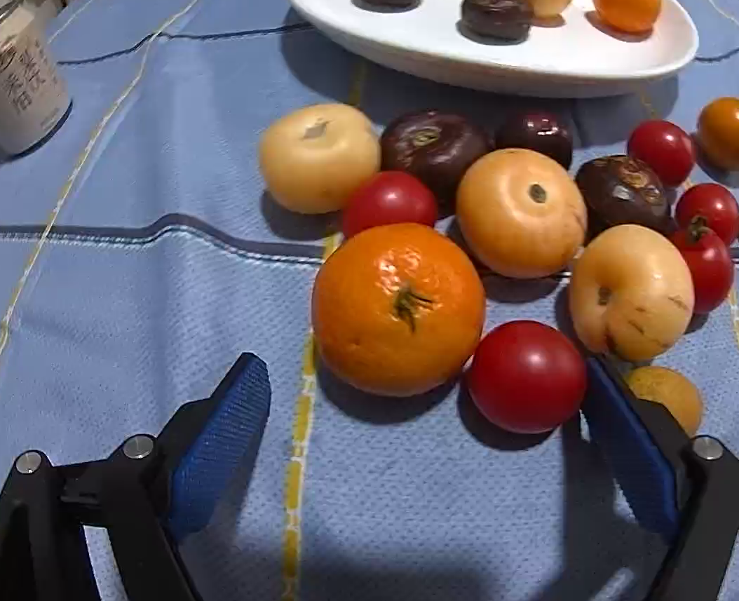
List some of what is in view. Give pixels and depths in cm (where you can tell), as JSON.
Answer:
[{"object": "white oval plate", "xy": [568, 64]}, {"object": "drink can", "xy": [14, 81]}, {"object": "small orange", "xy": [625, 1], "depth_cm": 17.6}]

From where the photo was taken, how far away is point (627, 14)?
0.594 ft

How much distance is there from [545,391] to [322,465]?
0.064 metres

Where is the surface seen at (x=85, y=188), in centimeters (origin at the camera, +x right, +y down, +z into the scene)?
(-14.6, -5.0, 17.9)

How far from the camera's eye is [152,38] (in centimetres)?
23.7

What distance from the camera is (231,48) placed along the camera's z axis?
224 mm

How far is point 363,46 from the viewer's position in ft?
0.524

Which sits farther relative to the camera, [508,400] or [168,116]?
[168,116]

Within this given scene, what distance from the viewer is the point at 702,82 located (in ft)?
0.615

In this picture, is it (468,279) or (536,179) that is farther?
(536,179)

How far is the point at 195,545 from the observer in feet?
0.345

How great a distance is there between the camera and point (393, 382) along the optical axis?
0.104m

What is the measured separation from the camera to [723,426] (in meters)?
0.104

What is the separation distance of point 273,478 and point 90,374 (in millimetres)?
80

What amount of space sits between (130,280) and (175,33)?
203mm

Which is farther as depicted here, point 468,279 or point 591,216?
point 591,216

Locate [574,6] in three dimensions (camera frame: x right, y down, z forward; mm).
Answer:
(135, -196, 217)

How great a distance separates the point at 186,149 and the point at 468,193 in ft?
0.431
